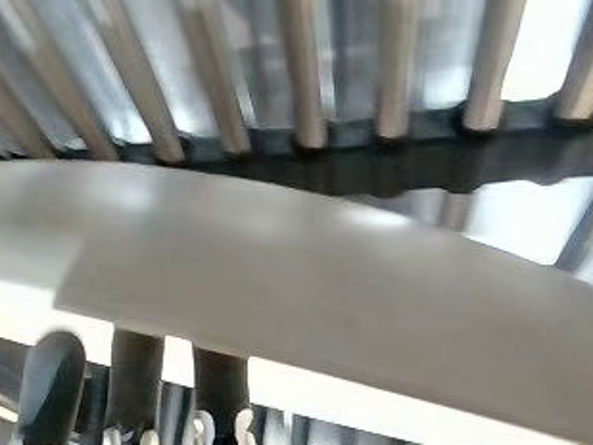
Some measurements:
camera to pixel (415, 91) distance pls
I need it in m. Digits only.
0.119
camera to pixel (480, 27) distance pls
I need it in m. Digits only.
0.106
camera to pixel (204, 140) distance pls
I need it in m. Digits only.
0.128
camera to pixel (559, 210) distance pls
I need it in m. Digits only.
0.145
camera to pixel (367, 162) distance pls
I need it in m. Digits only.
0.134
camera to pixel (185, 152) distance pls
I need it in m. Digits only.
0.131
